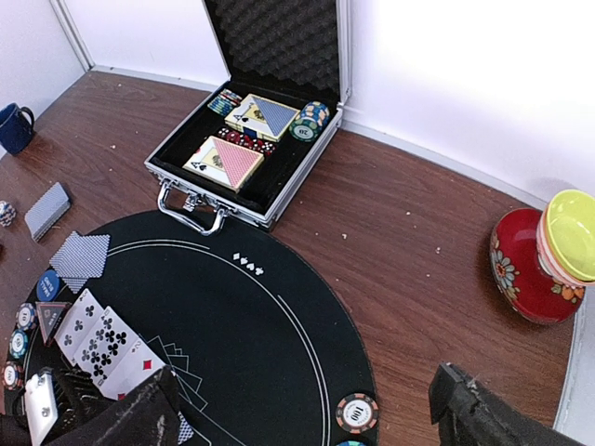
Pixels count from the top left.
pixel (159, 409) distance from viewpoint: 0.08m.
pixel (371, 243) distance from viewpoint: 0.36m.
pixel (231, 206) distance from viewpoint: 0.35m.
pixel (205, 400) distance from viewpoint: 0.27m.
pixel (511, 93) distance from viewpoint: 0.29m.
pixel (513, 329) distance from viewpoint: 0.29m.
